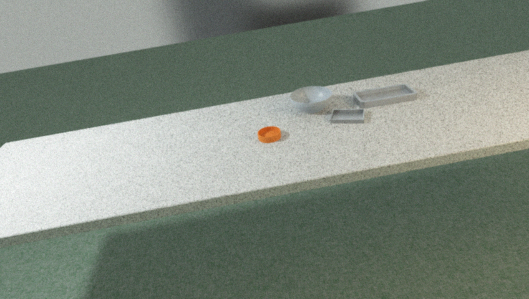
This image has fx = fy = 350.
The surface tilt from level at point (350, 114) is 2°.
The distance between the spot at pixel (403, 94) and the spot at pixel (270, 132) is 43.3 cm.
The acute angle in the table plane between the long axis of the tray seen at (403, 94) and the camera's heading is 89°.
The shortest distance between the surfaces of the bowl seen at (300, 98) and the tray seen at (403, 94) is 7.6 cm.
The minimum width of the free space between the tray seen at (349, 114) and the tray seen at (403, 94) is 2.7 cm.
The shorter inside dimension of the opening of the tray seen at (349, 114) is 6.0 cm.
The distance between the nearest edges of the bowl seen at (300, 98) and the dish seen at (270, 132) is 10.6 cm.
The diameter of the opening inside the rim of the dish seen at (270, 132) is 6.0 cm.
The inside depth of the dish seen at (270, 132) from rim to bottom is 1.4 cm.
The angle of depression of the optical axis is 31°.
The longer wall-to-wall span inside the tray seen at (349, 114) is 8.6 cm.
